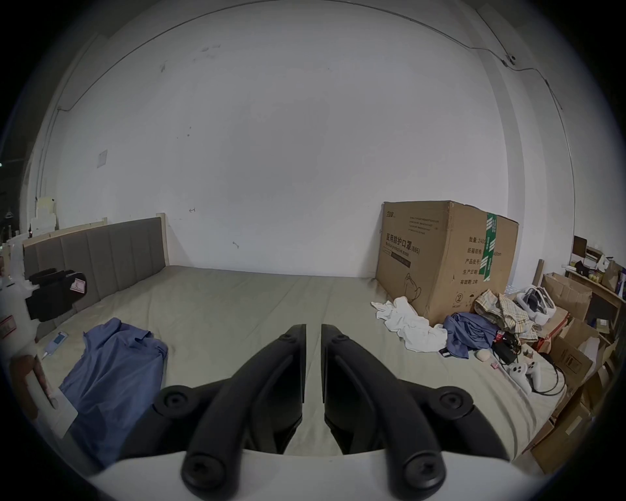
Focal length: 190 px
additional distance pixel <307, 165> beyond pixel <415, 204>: 31 cm
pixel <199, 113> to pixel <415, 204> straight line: 149 cm
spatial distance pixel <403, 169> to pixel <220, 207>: 121 cm
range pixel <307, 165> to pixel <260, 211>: 40 cm
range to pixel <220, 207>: 109 cm
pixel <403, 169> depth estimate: 105 cm
